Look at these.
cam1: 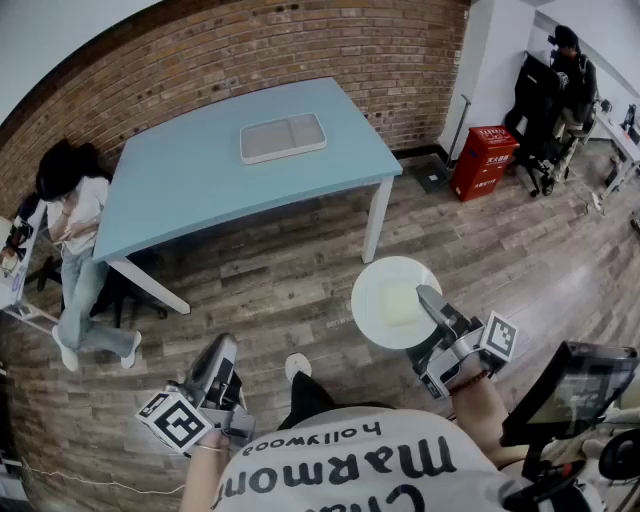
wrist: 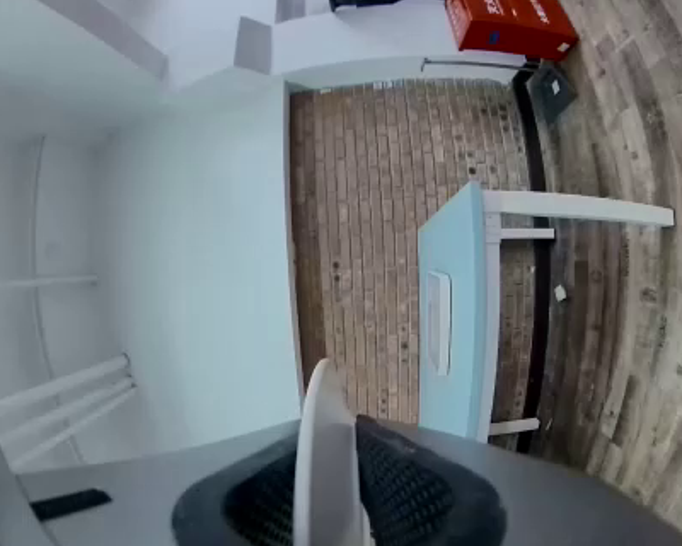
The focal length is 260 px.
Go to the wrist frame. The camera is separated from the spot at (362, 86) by 1.34 meters.
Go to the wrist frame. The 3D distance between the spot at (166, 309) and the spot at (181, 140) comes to 1.06 meters.
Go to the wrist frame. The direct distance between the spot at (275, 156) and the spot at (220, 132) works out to 0.42 meters.
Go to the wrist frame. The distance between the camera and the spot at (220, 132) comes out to 1.35 meters.
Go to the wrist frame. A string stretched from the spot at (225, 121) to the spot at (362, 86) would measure 0.82 meters.
